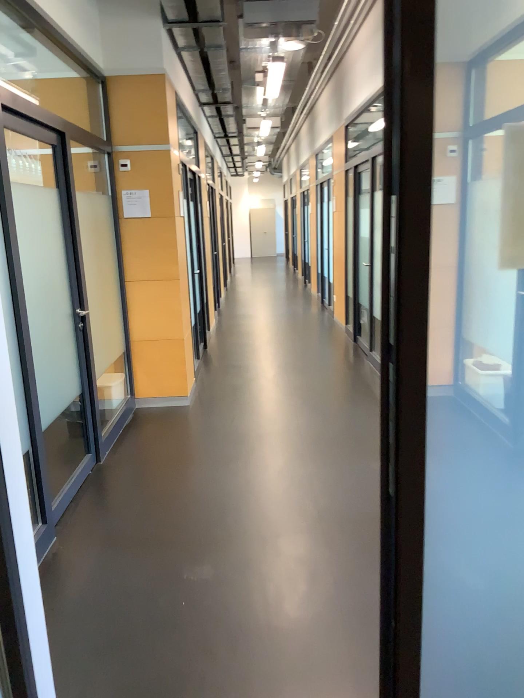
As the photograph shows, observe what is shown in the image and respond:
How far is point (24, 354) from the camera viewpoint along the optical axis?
100 inches

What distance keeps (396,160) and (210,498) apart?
8.20ft

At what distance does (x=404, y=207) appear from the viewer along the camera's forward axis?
3.90 feet

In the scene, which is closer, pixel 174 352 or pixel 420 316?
pixel 420 316

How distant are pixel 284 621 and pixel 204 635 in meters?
0.31

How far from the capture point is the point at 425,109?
1.16 m

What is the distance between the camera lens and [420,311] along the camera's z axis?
125 cm

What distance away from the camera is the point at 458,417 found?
1313 millimetres

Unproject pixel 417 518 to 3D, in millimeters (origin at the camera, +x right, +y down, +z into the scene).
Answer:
(361, 408, 1338)

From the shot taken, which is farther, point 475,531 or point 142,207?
point 142,207

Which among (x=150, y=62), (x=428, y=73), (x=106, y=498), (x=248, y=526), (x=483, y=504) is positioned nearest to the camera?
(x=428, y=73)

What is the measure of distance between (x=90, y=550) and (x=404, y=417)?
2.04 m

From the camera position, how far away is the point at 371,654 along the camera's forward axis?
2.06 meters

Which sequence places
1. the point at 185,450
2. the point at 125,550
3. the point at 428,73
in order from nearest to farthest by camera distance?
the point at 428,73 < the point at 125,550 < the point at 185,450

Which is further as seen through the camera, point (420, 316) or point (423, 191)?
point (420, 316)

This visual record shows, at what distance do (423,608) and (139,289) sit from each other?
12.4 ft

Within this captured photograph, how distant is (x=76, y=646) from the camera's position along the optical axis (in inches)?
84.3

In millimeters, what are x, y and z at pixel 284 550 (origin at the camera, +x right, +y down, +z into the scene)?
(108, 983, 2723)

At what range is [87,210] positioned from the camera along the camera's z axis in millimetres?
4750

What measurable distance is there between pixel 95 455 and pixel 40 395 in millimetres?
646

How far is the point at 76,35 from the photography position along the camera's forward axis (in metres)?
3.89

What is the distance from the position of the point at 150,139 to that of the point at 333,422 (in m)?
2.59

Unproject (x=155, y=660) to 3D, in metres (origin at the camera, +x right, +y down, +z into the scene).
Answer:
(-0.38, 1.14, 2.07)
